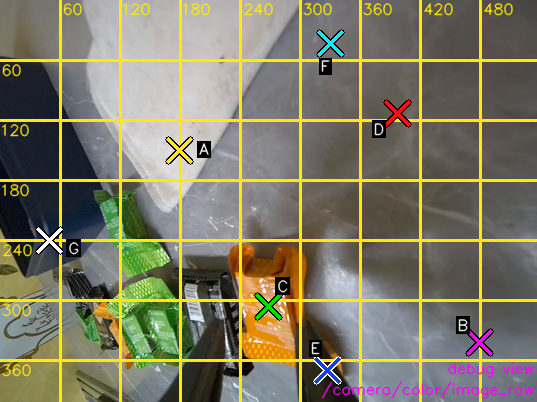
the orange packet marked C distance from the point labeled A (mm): 104
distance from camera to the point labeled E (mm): 68
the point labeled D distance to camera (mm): 87
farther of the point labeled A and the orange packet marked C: point labeled A
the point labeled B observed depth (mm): 93
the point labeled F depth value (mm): 92
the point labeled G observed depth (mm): 197
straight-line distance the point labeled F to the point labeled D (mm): 37
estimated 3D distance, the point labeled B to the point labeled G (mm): 303
